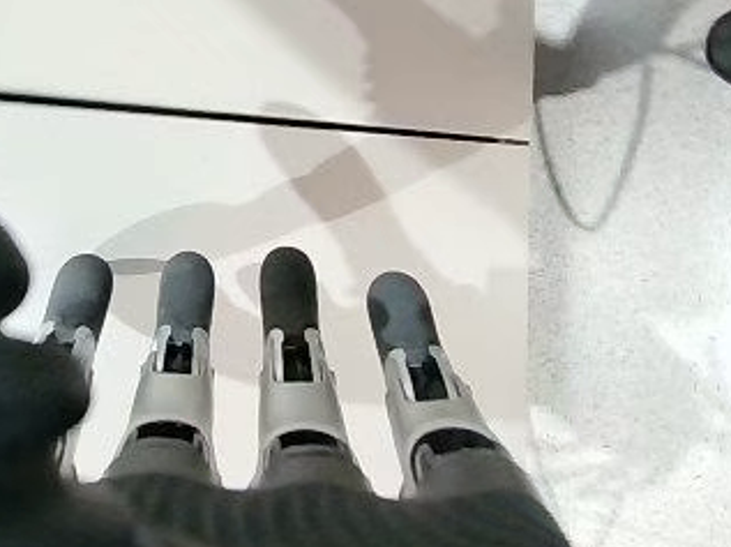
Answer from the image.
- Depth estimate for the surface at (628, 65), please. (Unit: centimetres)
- 58.2 cm.
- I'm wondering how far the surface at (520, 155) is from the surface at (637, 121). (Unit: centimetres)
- 11.9 cm.
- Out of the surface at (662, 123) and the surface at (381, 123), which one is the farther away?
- The surface at (662, 123).
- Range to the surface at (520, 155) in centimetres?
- 52.1 cm.
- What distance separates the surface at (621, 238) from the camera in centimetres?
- 59.6 cm.
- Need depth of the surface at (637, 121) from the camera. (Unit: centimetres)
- 58.4 cm.
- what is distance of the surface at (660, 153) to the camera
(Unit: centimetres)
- 58.2 cm.
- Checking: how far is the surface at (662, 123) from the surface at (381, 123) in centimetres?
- 33.1 cm.
